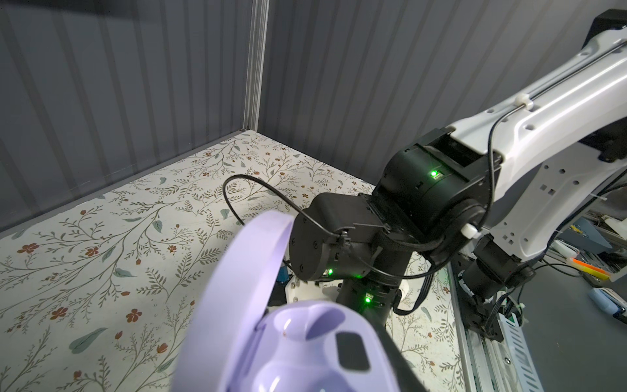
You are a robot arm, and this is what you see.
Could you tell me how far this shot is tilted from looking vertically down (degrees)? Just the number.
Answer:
55
